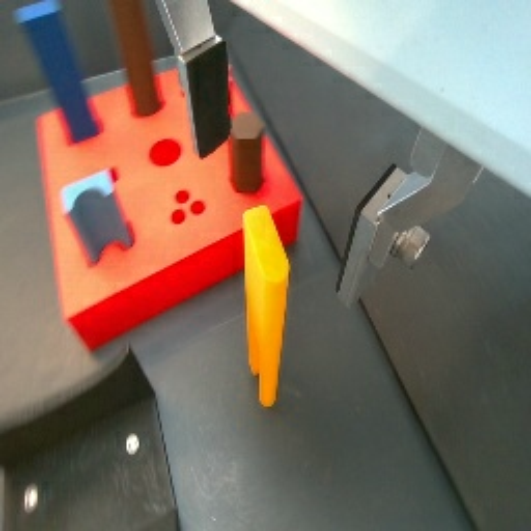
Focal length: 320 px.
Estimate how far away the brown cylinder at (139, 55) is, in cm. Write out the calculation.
Actual span: about 2.8 cm
Edges: (124, 59), (150, 53)
Span in the image = sqrt((150 - 124)^2 + (59 - 53)^2) = 27 px
Depth = focal length * actual span / span in the image = 320 * 2.8 / 27 = 33.2 cm
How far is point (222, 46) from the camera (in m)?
0.14
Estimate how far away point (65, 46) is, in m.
0.30
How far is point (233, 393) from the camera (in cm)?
28.9
